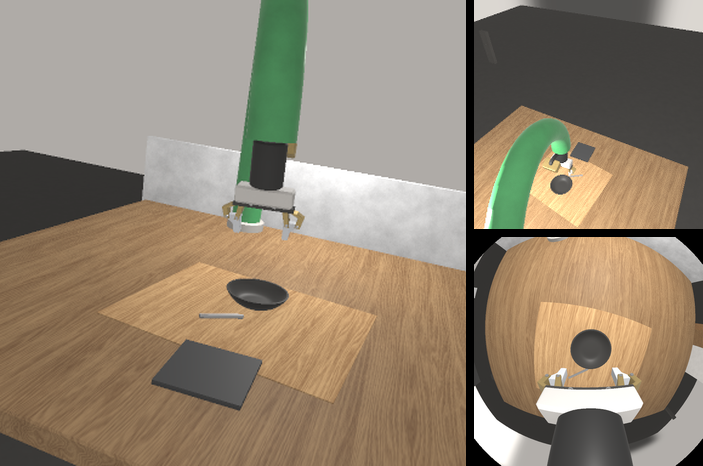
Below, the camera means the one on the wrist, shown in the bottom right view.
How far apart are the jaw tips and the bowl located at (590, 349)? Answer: The fingertips are 110 mm from the bowl located at (590, 349).
